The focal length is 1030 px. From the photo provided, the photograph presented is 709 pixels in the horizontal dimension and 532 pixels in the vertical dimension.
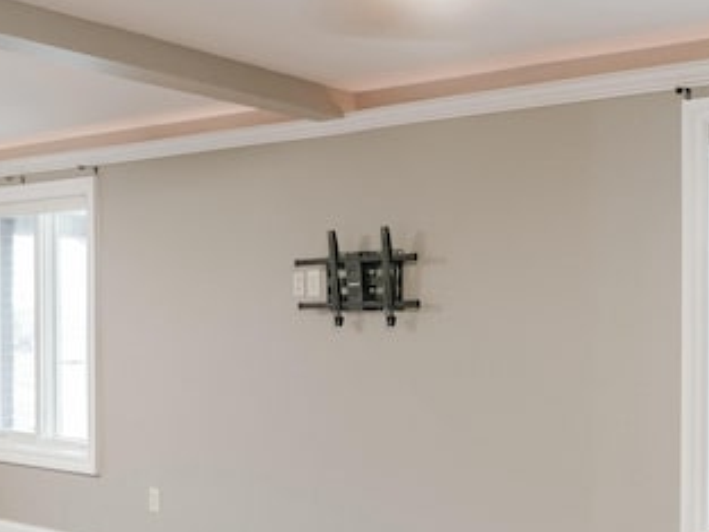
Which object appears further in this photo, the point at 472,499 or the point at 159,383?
the point at 159,383

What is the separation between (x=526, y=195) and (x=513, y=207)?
3.1 inches

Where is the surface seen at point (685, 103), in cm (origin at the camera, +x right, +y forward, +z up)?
(122, 373, 61)

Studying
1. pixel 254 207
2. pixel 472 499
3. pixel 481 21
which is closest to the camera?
pixel 481 21

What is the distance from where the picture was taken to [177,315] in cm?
556

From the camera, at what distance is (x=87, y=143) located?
6043mm

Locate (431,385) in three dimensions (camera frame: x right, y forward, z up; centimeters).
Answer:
(34, 447, -52)

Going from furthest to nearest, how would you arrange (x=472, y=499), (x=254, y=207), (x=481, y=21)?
(x=254, y=207)
(x=472, y=499)
(x=481, y=21)

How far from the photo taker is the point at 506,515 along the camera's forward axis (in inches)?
165

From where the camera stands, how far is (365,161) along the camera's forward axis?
4765 mm

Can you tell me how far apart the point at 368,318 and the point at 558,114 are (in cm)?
130

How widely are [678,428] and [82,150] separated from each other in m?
3.78

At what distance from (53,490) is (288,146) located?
2.62 m

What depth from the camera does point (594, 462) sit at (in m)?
3.94

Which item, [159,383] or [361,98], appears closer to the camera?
[361,98]

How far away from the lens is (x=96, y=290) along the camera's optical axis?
5995 millimetres

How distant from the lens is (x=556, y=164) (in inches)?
161

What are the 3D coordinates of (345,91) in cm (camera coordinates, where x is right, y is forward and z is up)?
(-3, 476, 79)

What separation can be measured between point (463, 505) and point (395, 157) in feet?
5.14

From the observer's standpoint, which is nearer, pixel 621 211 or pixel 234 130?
pixel 621 211

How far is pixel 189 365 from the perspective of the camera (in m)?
5.49

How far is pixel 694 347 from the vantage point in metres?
3.67

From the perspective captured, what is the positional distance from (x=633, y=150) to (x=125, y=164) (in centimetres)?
303
